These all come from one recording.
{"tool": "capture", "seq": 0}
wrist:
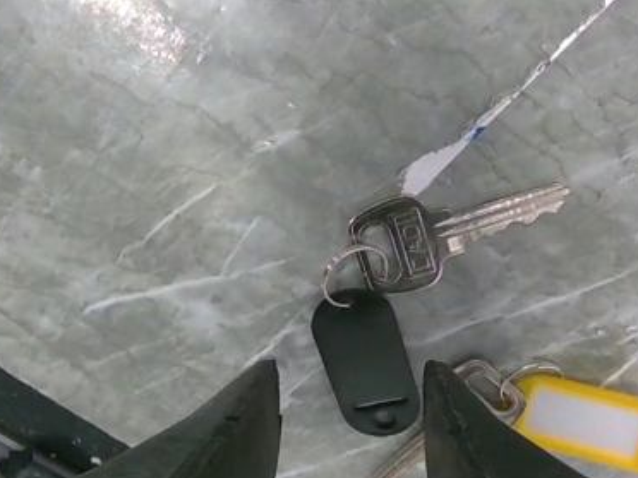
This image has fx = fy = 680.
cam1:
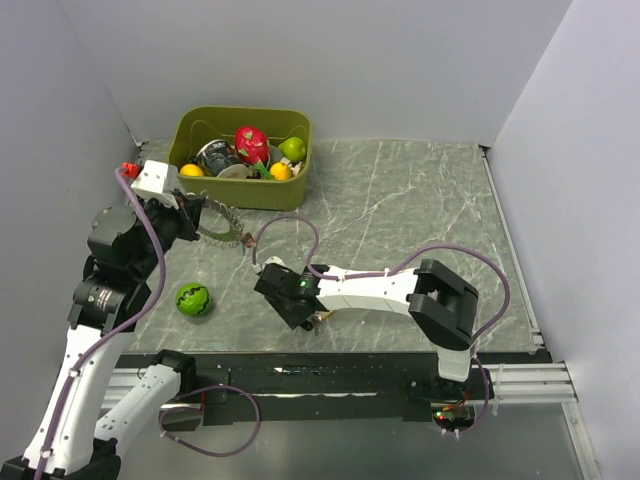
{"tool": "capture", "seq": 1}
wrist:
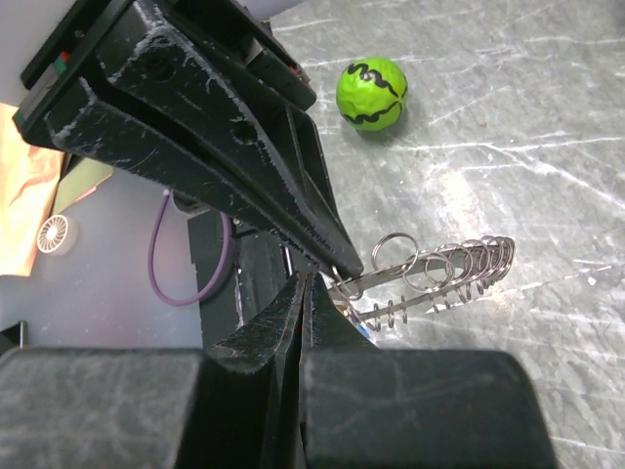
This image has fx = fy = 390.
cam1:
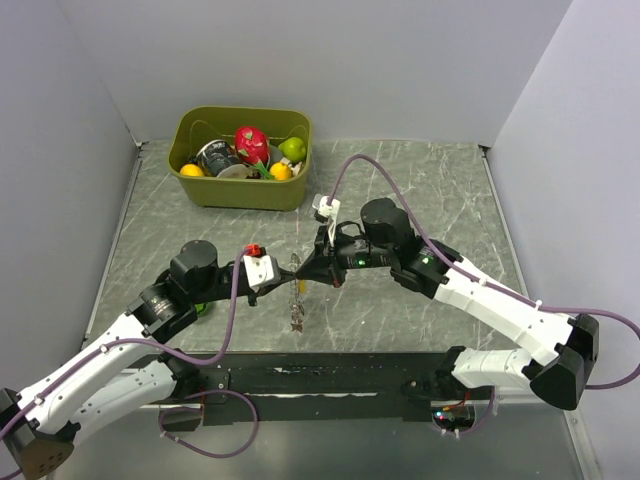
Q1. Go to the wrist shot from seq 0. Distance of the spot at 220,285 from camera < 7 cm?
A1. no

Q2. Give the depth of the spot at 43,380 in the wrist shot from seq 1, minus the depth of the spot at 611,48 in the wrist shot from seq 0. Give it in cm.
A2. -11.5 cm

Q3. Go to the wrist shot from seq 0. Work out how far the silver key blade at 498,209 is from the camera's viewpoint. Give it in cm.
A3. 16.2 cm

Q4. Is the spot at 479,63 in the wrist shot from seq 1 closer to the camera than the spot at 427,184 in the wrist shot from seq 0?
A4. no

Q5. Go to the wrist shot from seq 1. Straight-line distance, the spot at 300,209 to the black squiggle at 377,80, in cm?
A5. 31.0 cm

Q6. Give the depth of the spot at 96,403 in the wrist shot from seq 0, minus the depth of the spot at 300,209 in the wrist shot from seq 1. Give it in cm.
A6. 4.0 cm

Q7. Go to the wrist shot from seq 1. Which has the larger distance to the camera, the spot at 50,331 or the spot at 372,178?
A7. the spot at 50,331

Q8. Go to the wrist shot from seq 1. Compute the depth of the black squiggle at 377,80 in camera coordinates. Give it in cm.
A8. 40.9 cm

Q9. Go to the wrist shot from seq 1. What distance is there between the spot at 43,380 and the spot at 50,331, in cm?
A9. 63.6 cm

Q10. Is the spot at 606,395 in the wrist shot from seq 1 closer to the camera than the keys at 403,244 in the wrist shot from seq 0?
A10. no

